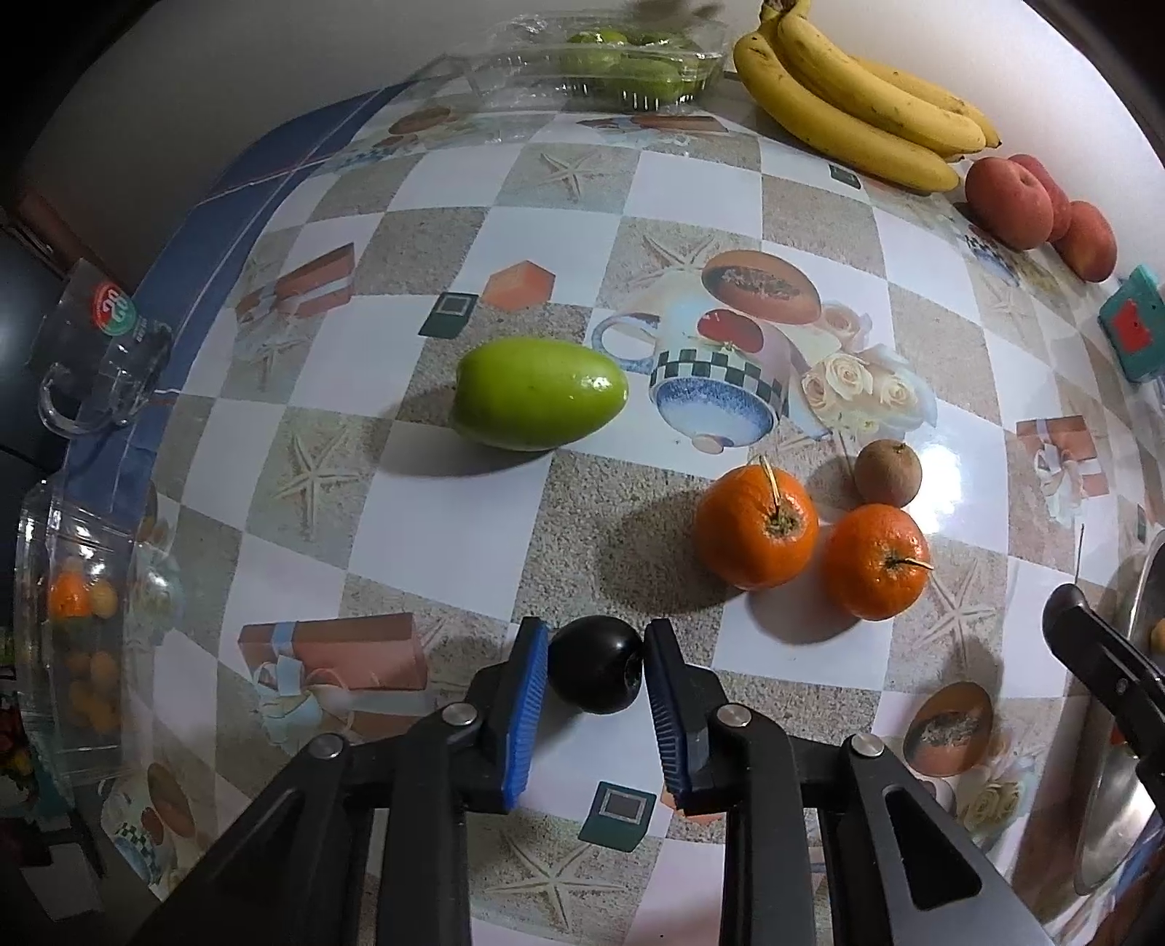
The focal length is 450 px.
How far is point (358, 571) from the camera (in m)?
0.15
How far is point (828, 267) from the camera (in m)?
0.17
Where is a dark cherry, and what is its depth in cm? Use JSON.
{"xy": [596, 655], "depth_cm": 11.8}
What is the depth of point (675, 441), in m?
0.15
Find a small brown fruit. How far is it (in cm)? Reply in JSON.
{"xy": [887, 471], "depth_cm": 12.4}
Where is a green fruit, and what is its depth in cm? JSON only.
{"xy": [523, 392], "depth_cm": 12.4}
